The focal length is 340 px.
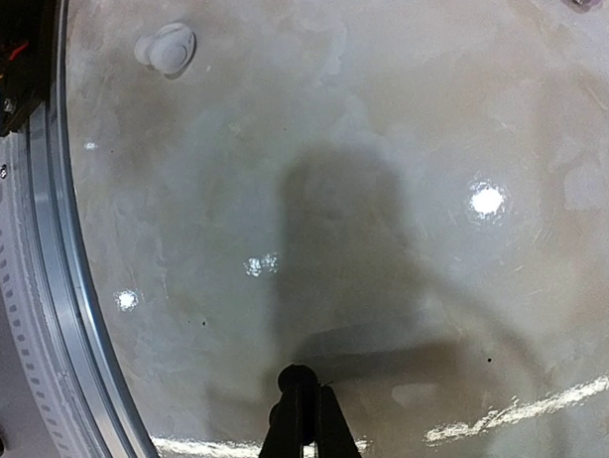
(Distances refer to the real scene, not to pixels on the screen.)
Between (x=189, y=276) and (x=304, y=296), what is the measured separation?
0.045m

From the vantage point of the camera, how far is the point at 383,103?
9.6cm

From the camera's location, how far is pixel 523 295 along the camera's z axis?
0.085 metres

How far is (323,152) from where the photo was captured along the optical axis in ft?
0.336

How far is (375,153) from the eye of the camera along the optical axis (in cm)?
9.7

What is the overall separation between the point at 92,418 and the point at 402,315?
0.189m

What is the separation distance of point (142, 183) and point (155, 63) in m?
0.049

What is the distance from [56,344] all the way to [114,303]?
7.7 centimetres

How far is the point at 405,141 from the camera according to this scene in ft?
0.310

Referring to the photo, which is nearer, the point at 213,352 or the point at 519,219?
the point at 519,219

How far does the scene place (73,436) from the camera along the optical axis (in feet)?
0.541

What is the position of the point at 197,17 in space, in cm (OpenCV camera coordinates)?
(-4.4, -8.7, 11.6)

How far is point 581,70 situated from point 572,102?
0.043ft

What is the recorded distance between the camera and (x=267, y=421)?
0.114 m

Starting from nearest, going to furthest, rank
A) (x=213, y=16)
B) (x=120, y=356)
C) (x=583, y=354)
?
(x=583, y=354) → (x=213, y=16) → (x=120, y=356)

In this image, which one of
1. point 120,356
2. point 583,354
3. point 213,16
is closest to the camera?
point 583,354

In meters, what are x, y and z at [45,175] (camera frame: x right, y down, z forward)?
(-0.151, -0.031, 0.155)

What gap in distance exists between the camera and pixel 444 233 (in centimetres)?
9.2

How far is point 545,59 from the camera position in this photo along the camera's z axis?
78mm

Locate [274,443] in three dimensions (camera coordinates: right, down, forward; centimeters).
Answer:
(-0.7, 4.7, 6.4)

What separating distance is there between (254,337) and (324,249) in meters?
0.040

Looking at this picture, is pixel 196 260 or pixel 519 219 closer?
pixel 519 219
